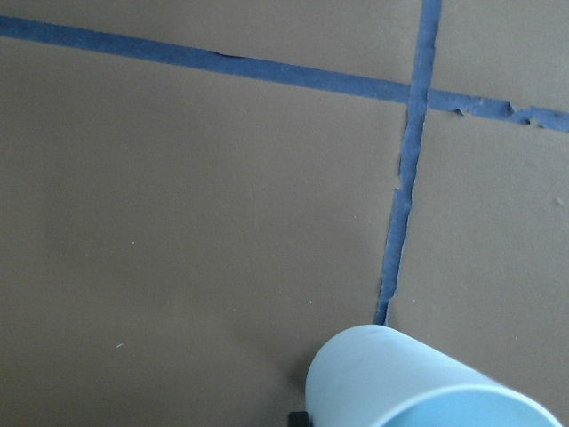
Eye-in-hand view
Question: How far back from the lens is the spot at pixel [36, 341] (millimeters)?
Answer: 196 millimeters

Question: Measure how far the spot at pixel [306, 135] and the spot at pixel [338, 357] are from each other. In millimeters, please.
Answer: 104 millimeters

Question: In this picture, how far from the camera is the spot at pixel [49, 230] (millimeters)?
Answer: 195 millimeters

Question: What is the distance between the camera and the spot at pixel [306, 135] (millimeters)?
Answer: 202 millimeters

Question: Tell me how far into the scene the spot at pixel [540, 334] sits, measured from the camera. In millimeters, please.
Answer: 209 millimeters

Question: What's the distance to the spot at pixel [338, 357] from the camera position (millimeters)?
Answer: 183 millimeters

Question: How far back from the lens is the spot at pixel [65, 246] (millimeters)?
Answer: 196 millimeters

